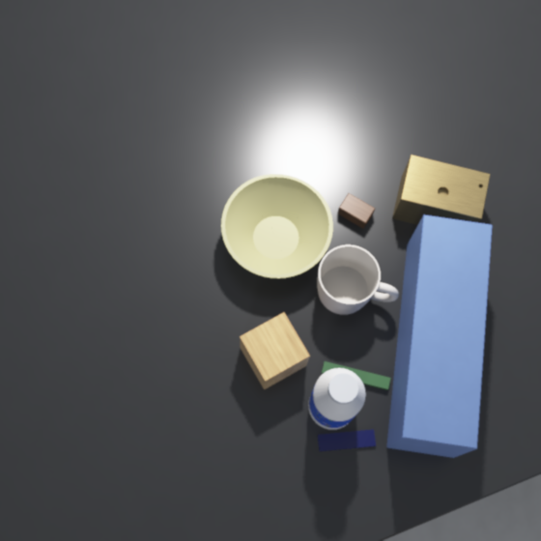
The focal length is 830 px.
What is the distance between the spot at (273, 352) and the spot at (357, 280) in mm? 154mm
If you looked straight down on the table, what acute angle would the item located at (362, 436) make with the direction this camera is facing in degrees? 80°
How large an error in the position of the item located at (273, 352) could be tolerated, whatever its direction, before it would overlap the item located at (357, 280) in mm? 51mm
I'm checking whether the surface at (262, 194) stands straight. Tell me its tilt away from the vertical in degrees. 38°
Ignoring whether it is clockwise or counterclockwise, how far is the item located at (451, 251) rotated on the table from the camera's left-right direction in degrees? 82°
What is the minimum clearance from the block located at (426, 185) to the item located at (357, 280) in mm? 78mm
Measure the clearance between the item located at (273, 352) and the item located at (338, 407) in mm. 27mm
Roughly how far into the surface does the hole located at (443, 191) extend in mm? 7mm
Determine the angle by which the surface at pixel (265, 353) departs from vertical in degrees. 90°
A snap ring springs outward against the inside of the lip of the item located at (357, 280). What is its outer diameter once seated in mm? 67mm
